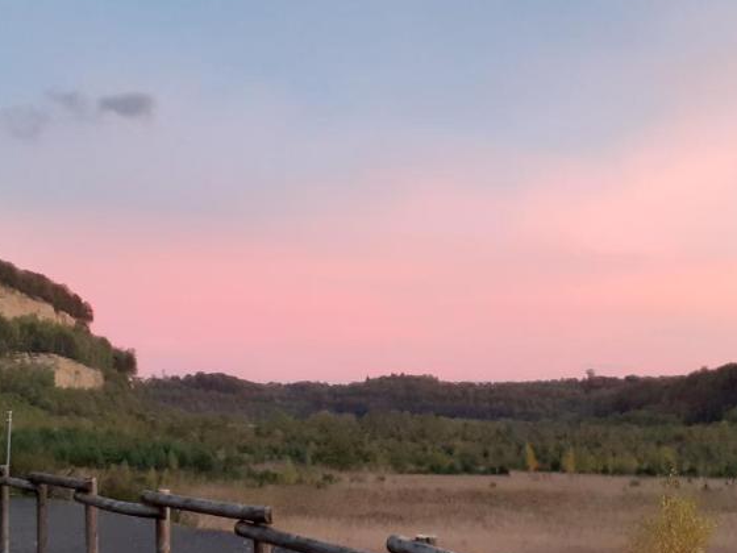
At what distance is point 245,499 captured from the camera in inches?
1213

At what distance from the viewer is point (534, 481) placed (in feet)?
166

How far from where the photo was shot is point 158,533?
9.08m

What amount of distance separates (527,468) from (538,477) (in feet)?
21.2

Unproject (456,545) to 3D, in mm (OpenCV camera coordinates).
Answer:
(1840, 5662, 23791)

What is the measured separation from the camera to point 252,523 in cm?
781

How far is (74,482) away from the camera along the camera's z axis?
11063mm

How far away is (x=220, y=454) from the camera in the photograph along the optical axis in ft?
164

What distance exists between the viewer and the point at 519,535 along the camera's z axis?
27.0m

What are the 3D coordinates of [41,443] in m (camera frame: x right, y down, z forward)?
(-12.79, 6.56, 45.09)

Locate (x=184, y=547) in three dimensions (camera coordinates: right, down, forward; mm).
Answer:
(-2384, 3521, 14808)

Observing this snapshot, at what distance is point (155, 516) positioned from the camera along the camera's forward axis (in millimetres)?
9208

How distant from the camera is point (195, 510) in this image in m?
8.40

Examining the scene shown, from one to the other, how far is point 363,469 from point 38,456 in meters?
23.5
